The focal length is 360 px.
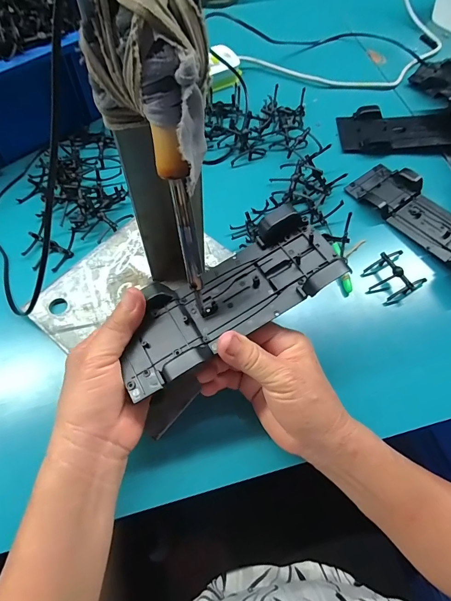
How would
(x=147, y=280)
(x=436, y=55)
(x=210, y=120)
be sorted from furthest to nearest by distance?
(x=436, y=55)
(x=210, y=120)
(x=147, y=280)

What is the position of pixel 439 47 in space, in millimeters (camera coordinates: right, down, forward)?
(362, -429, 605)

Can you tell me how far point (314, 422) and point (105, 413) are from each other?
15.1cm

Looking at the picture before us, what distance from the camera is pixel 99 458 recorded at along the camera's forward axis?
0.25 m

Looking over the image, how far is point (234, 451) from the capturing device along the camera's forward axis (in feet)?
1.07

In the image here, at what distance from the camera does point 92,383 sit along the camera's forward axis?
24.9 cm

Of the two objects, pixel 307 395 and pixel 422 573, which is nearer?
pixel 307 395

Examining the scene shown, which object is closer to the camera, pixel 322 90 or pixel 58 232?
pixel 58 232

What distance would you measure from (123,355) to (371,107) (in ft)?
1.60

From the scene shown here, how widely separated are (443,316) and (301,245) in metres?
0.21

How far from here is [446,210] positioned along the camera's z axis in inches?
17.25

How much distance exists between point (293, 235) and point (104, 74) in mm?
180

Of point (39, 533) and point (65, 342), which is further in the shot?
point (65, 342)

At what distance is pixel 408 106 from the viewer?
1.727ft

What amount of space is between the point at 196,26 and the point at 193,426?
29.3cm

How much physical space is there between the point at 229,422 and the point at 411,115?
0.51m

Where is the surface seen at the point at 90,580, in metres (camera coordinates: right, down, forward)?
(-0.090, 0.187, 0.238)

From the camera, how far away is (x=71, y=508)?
23.7cm

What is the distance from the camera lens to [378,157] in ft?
1.57

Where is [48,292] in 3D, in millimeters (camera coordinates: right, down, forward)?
(-186, -8, 377)

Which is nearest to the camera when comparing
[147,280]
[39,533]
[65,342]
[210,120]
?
[39,533]

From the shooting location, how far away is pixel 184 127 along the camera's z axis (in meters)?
0.20

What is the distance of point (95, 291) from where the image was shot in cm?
38.1
